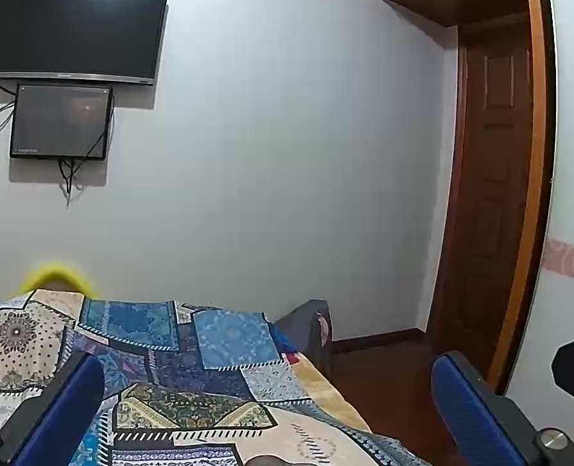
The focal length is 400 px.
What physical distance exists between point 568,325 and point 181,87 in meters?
1.678

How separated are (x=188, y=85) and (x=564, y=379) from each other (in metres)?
1.646

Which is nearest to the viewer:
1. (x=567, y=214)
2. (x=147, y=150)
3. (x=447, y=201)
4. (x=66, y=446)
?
(x=66, y=446)

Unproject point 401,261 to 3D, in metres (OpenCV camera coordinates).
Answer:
(0.671, 0.164, 2.240)

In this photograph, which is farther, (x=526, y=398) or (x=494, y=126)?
(x=494, y=126)

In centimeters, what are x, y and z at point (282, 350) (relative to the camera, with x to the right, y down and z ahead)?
(-0.9, 29.1, 95.3)

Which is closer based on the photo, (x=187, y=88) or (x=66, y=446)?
(x=66, y=446)

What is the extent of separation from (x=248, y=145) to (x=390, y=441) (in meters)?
1.396

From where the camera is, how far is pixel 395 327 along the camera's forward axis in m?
2.337

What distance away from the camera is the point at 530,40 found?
1.616 metres

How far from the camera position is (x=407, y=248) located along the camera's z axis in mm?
2244

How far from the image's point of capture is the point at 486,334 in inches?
74.52

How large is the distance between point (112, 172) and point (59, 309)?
0.803 m

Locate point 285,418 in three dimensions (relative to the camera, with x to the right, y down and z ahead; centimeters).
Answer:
(0.0, 28.7, 56.7)

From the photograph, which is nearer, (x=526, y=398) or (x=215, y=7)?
(x=526, y=398)

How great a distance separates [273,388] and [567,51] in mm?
1363

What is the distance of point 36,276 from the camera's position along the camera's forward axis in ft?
4.474

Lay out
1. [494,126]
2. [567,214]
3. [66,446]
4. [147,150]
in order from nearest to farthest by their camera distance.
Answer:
[66,446] → [567,214] → [147,150] → [494,126]

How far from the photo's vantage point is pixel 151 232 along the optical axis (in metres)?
1.565

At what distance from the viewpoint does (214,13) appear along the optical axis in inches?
59.53

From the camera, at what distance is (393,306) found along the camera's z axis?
228.9cm

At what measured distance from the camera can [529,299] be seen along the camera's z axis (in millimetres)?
1136

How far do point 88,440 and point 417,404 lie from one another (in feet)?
5.368
